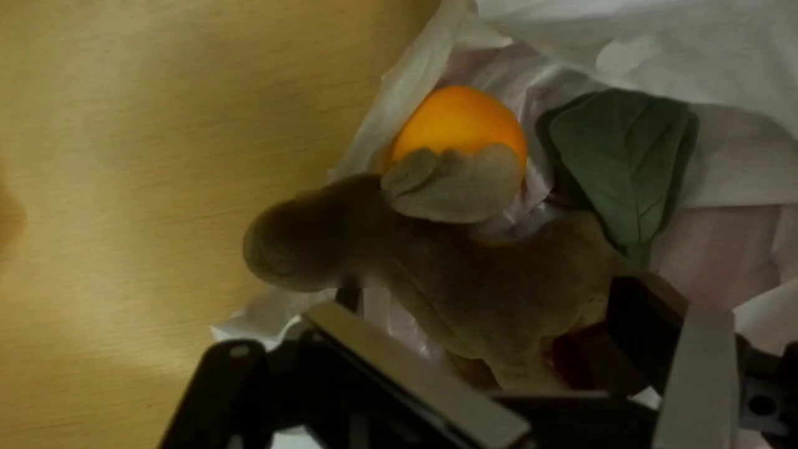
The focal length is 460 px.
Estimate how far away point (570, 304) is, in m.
0.213
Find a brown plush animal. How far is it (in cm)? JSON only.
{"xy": [492, 274], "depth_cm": 22.0}
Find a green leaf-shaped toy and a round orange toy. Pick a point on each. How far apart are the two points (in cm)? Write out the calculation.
Green leaf-shaped toy: at (626, 163), depth ≈ 25.2 cm
Round orange toy: at (461, 121), depth ≈ 23.3 cm
Offset across the image ≈ 9.6 cm
Depth offset = 25.2 − 23.3 = 1.9 cm
Total distance = √(offset across the image² + depth offset²) = √(9.6² + 1.9²) = 9.8 cm
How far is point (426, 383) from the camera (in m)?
0.087
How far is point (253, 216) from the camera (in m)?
0.304
